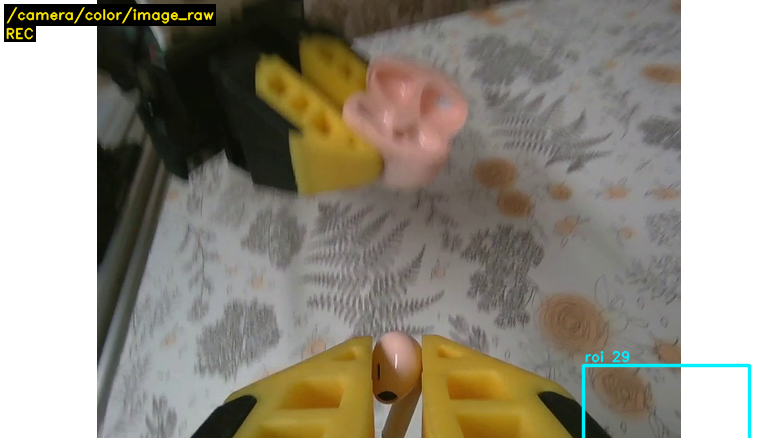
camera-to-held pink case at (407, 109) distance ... 0.15 metres
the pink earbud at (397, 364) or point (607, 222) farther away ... Point (607, 222)
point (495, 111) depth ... 0.38 metres
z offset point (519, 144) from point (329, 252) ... 0.05 metres
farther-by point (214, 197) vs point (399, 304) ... 0.11 metres
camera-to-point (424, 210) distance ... 0.30 metres
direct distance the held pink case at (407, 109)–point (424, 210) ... 0.16 metres
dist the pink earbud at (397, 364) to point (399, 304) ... 0.17 metres
